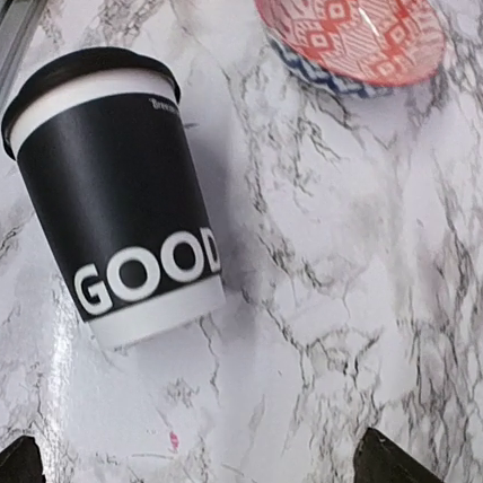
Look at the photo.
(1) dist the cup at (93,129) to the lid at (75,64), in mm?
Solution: 30
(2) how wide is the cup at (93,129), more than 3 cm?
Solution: yes
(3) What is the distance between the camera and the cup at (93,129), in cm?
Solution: 13.6
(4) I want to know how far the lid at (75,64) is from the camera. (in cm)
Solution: 13.6
